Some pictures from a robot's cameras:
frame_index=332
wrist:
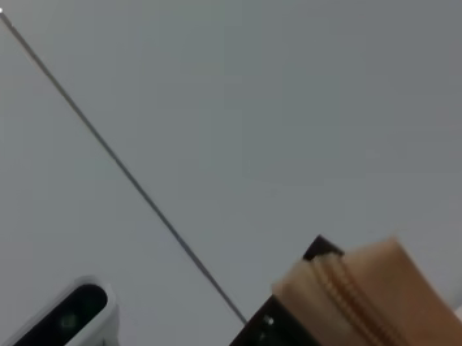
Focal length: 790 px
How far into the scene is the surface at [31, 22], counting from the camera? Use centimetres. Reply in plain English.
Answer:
The surface at [31, 22] has a depth from the camera of 68 centimetres.
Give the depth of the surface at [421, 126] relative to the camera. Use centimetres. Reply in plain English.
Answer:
As far as I can tell, the surface at [421, 126] is 72 centimetres from the camera.
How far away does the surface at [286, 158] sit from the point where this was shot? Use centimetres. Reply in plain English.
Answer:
The distance from the camera to the surface at [286, 158] is 71 centimetres.
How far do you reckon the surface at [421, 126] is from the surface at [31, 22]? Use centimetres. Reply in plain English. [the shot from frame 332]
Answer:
Measured point to point, the surface at [421, 126] and the surface at [31, 22] are 36 centimetres apart.
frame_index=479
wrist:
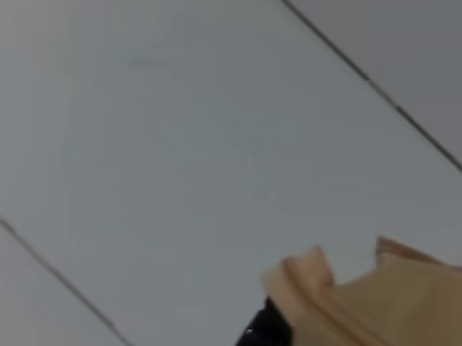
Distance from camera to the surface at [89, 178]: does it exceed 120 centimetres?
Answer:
No
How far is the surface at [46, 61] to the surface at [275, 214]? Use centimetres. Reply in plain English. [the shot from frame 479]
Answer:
The 3D distance between the surface at [46, 61] and the surface at [275, 214] comes to 30 centimetres.
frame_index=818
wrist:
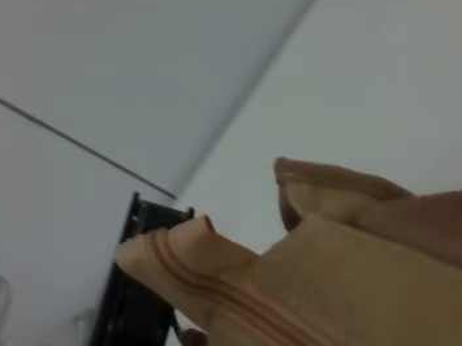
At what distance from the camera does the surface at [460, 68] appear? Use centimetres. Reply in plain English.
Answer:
The camera is separated from the surface at [460, 68] by 59 centimetres.
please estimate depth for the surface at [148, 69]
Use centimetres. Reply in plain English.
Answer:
The estimated depth of the surface at [148, 69] from the camera is 77 centimetres.
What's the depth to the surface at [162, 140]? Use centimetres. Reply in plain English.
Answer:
The distance from the camera to the surface at [162, 140] comes out to 80 centimetres.
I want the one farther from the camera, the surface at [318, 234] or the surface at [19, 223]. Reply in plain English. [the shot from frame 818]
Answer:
As for the surface at [318, 234] and the surface at [19, 223], the farther away is the surface at [19, 223].
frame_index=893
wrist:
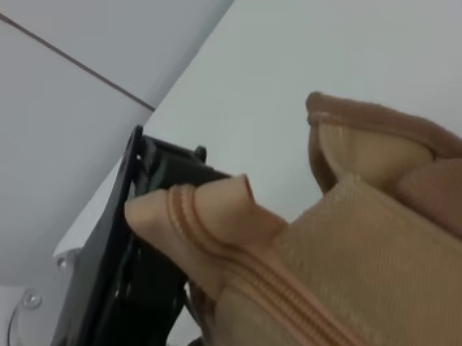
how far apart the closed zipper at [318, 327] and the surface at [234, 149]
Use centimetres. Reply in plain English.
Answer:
In the real scene, the closed zipper at [318, 327] and the surface at [234, 149] are separated by 46 centimetres, point to point.
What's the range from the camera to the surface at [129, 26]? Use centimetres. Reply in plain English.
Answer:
The z-distance from the camera to the surface at [129, 26] is 72 centimetres.
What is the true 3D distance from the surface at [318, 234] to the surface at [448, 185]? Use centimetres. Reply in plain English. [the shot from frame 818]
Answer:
The surface at [318, 234] and the surface at [448, 185] sit about 31 centimetres from each other.
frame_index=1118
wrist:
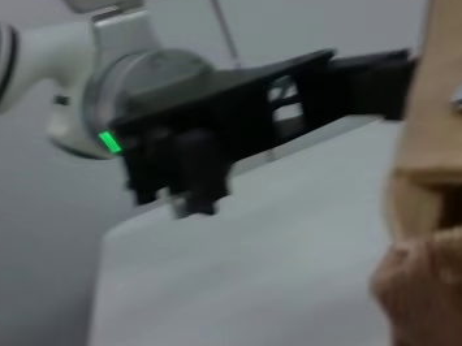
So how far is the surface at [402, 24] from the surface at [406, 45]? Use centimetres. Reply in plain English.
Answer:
The actual distance between the surface at [402, 24] and the surface at [406, 45] is close to 2 centimetres.
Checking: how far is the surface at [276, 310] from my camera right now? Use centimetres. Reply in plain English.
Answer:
In this image, the depth of the surface at [276, 310] is roughly 52 centimetres.
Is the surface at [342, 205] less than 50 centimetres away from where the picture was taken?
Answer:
No
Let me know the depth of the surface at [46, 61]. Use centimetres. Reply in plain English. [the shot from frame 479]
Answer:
From the lens, the surface at [46, 61] is about 84 centimetres away.
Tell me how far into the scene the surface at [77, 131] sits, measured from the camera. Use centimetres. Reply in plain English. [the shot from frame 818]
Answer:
The photo places the surface at [77, 131] at a depth of 76 centimetres.
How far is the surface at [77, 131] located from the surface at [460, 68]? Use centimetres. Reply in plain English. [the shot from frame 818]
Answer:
Straight-line distance, the surface at [77, 131] to the surface at [460, 68]: 36 centimetres.
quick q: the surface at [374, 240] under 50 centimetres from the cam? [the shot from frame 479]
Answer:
No
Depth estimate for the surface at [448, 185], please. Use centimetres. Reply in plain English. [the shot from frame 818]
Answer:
As far as I can tell, the surface at [448, 185] is 54 centimetres from the camera.
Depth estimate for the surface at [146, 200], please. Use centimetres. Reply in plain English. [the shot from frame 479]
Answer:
As far as I can tell, the surface at [146, 200] is 84 centimetres from the camera.
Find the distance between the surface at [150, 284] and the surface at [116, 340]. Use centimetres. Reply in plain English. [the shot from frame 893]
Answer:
A string stretched from the surface at [150, 284] to the surface at [116, 340] would measure 2 centimetres.
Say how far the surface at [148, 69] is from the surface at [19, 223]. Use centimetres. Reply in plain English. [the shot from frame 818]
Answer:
The segment joining the surface at [148, 69] and the surface at [19, 223] has a length of 20 centimetres.
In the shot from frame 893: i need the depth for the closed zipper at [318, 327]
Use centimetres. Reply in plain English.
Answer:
The closed zipper at [318, 327] sits 19 centimetres from the camera.
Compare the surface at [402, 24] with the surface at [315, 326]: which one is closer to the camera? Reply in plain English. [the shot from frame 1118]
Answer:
Between the surface at [402, 24] and the surface at [315, 326], the one more in the foreground is the surface at [315, 326].
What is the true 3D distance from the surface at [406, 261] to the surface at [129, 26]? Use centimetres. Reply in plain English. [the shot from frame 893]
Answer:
The surface at [406, 261] and the surface at [129, 26] sit about 57 centimetres from each other.
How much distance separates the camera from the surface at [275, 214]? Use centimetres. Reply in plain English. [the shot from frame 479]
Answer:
The distance from the camera to the surface at [275, 214] comes out to 86 centimetres.
